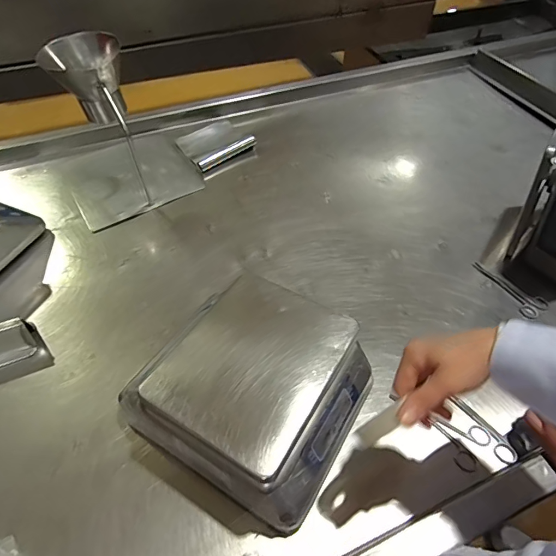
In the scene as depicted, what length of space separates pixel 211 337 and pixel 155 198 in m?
0.454

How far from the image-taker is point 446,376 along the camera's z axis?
1.212 ft

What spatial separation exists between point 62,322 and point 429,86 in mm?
1103

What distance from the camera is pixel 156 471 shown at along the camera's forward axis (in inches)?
21.13

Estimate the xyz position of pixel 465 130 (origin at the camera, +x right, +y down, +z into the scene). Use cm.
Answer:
(49.5, -39.0, 106.7)

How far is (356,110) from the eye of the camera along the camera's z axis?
43.13 inches

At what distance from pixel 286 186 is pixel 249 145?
162mm

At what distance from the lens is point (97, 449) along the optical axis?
22.09 inches

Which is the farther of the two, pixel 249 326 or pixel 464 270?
pixel 464 270

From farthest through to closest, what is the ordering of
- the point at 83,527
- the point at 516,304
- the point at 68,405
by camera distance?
the point at 516,304 → the point at 68,405 → the point at 83,527

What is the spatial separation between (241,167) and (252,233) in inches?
8.07

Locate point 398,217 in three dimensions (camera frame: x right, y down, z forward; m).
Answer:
(0.249, -0.124, 0.840)

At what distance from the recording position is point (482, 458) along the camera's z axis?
53.7 centimetres

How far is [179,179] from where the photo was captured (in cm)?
90.6

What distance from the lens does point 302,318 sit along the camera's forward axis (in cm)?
53.7

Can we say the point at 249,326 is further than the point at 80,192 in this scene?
No

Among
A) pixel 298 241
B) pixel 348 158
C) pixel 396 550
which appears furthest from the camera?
pixel 348 158

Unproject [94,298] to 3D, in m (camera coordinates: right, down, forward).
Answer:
(-0.321, 0.036, 0.724)

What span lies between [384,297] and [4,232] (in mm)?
702

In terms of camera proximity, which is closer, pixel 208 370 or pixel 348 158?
pixel 208 370

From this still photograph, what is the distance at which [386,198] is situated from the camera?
877mm

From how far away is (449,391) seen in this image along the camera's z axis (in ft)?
1.203

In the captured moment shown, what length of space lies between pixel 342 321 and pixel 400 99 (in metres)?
0.854
